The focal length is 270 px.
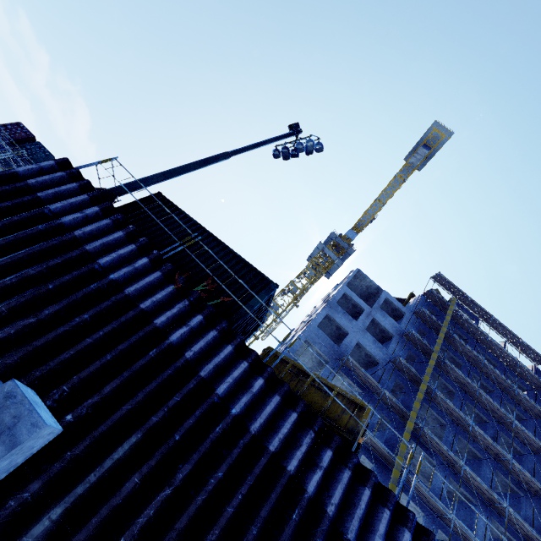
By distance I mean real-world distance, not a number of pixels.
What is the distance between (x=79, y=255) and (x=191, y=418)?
4415 mm

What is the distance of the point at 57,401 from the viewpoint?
4.69 metres

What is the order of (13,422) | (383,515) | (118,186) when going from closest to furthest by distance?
(13,422) → (383,515) → (118,186)

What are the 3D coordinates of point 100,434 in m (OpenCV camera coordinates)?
(-2.89, 2.78, 4.59)

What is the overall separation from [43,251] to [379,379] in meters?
26.8

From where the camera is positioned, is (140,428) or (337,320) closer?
(140,428)

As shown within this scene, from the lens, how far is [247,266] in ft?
29.9

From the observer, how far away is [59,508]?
3.98 meters

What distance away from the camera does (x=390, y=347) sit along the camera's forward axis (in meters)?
27.9

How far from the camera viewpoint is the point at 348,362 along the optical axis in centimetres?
2417

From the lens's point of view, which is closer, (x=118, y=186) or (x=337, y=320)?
(x=118, y=186)

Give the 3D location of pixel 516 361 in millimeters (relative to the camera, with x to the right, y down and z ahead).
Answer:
(28043, 10377, 30891)

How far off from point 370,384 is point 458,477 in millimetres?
10144

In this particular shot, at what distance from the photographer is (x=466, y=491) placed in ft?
72.8

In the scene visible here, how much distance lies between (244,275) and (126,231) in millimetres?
3626

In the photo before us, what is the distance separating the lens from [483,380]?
29.6 meters

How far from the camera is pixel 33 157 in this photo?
2334cm

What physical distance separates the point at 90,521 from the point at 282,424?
3390mm

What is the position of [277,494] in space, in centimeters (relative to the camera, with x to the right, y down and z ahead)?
(13, 409, 493)

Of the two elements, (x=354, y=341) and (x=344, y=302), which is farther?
(x=344, y=302)

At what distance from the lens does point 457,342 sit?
29000mm

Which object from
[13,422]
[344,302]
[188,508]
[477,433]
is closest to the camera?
[13,422]

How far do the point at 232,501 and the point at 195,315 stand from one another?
11.6ft
